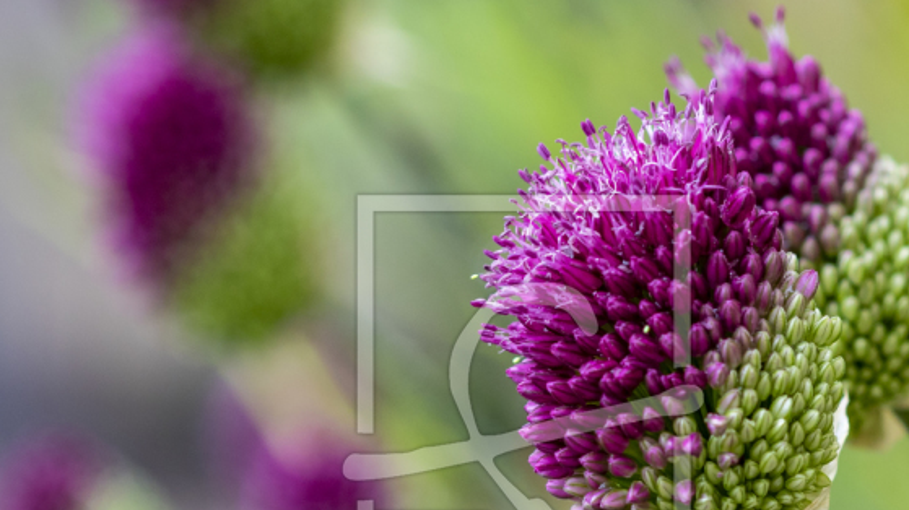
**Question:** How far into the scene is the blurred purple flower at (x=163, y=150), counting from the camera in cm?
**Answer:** The blurred purple flower at (x=163, y=150) sits about 15.4 centimetres away.

